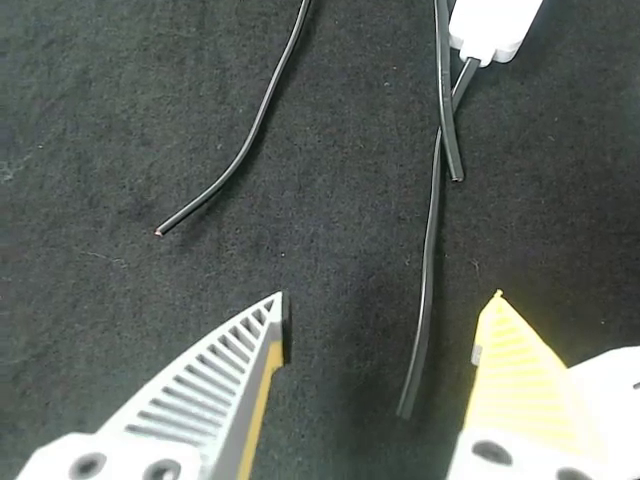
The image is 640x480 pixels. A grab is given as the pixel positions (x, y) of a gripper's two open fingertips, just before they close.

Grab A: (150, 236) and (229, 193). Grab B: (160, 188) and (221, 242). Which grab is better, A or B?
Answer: B

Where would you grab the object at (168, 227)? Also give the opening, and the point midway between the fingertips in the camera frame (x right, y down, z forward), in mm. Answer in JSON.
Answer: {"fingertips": [[157, 173], [241, 242]], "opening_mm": 45, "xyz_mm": [-43, -11, 175]}

